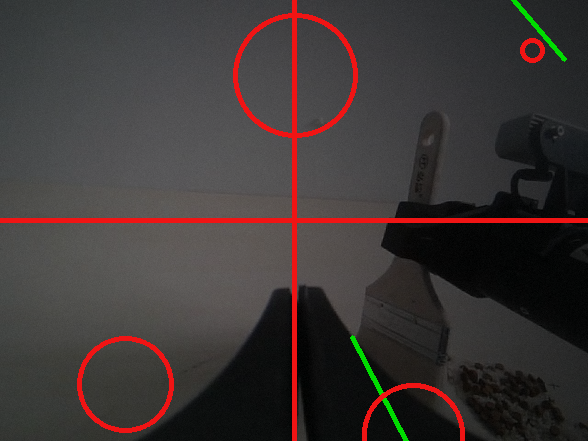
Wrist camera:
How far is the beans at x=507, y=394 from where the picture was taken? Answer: Maybe 39.9 centimetres.
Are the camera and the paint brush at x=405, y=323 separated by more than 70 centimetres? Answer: No.
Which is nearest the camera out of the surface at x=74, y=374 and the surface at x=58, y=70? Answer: Should be the surface at x=74, y=374.
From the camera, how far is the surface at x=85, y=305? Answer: 44.4 centimetres, roughly.
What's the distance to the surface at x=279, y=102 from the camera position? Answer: 67.9 centimetres.
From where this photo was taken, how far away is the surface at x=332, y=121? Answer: It's roughly 70.4 centimetres from the lens.
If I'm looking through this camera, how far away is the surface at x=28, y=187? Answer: The camera is 66.4 centimetres from the surface at x=28, y=187.
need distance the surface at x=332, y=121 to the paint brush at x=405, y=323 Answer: Straight line: 46.2 centimetres.
